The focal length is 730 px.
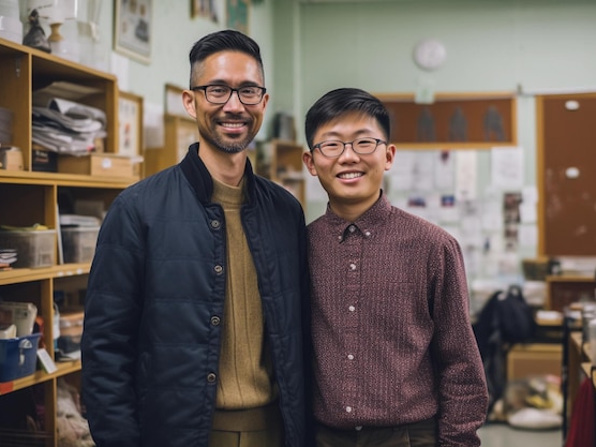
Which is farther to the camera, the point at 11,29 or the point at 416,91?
the point at 416,91

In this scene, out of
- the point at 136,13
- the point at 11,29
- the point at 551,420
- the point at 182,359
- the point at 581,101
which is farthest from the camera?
the point at 581,101

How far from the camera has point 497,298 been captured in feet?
17.6

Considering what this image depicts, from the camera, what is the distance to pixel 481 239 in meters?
6.10

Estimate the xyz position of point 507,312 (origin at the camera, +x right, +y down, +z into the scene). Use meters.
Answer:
(1.54, 0.65, 5.32)

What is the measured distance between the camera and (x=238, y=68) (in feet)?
5.51

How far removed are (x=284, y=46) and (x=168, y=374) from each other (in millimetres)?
4840

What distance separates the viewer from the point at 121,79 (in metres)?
3.46

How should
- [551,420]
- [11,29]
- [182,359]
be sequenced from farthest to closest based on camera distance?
[551,420] → [11,29] → [182,359]

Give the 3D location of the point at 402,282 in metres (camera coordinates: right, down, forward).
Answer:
(0.24, 0.14, 1.70)

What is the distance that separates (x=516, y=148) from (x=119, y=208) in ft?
16.4

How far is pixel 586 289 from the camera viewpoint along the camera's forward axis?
5.66 metres

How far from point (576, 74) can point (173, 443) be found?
538cm

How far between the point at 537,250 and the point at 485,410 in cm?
460

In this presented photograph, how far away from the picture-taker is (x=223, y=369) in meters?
1.63

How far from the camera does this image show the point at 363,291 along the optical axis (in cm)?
172

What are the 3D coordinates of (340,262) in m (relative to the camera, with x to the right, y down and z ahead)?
(0.10, 0.09, 1.76)

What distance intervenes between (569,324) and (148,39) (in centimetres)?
277

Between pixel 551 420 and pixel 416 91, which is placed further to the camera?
pixel 416 91

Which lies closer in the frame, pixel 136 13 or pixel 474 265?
pixel 136 13

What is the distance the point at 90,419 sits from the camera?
5.06 feet

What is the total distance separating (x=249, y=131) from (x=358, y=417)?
0.70 m

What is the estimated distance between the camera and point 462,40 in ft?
20.0
